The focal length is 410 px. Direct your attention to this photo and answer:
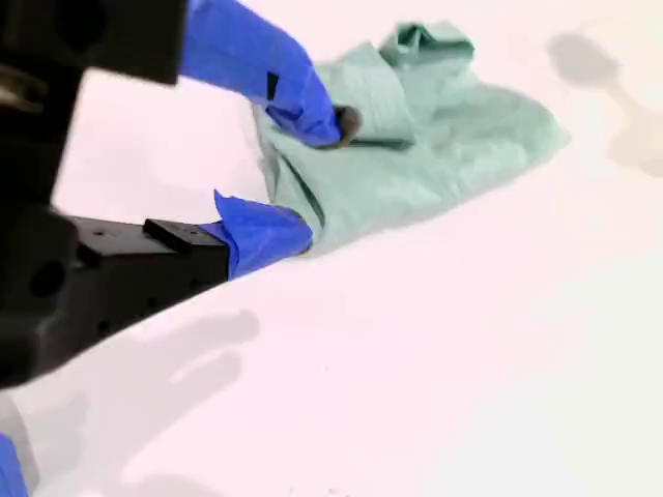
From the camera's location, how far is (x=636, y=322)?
23.9 centimetres

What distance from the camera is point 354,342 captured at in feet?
0.737

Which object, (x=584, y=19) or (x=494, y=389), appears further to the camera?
(x=584, y=19)

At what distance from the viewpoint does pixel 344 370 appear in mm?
219

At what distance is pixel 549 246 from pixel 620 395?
9.1cm

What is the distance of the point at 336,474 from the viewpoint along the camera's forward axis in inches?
7.88

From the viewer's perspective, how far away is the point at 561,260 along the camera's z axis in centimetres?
25.1

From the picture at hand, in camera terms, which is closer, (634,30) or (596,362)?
(596,362)

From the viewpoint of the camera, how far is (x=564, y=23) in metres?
0.320

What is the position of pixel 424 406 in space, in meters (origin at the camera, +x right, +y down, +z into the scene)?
(0.047, 0.080, 0.214)

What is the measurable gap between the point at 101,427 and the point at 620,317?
294 mm

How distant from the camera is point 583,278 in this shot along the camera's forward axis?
9.74 inches

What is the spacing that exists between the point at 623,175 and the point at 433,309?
0.168 m

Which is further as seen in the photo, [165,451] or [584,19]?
[584,19]

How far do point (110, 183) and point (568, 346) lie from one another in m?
0.288

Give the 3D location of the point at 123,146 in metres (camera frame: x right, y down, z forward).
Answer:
(-0.135, -0.069, 0.260)

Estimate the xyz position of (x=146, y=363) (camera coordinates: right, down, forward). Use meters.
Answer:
(-0.101, 0.059, 0.218)

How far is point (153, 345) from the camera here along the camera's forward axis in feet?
0.732

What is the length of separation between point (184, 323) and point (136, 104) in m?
0.155

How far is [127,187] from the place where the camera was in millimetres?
247

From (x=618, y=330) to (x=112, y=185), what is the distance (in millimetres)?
315
